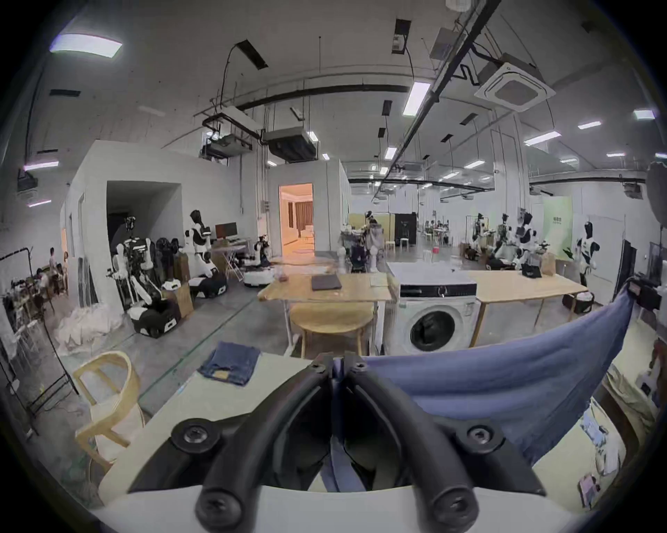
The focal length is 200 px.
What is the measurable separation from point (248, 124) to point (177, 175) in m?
1.97

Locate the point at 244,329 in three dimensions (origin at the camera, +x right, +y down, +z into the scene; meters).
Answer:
(-1.104, 0.765, 2.202)

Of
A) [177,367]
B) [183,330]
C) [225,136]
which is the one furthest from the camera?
[225,136]

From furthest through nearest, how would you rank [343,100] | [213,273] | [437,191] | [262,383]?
[437,191] > [343,100] > [213,273] > [262,383]

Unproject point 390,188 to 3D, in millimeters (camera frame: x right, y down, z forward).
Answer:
(2364, -3296, 7674)

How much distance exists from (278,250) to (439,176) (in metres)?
7.60

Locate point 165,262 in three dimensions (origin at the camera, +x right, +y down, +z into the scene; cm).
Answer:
(-347.8, -10.2, 313.1)

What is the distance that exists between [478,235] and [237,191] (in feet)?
25.30

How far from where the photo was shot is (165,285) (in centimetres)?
218.2

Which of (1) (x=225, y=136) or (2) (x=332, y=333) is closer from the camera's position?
(2) (x=332, y=333)

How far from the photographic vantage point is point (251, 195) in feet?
17.62

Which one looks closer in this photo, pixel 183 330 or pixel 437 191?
pixel 183 330

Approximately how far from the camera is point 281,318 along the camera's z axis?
8.227 ft

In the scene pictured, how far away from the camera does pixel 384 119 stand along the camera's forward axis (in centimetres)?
618.8

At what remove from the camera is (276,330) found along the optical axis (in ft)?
7.31

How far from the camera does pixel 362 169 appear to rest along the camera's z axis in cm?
853.7

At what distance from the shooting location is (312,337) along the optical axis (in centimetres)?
202.7

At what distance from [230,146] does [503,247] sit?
306.25 inches

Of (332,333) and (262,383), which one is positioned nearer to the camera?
(262,383)

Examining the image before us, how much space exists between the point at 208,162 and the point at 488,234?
8.56 m

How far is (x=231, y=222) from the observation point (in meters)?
5.00

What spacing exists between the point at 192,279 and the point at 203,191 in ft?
8.43

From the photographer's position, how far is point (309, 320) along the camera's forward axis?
162.5 centimetres
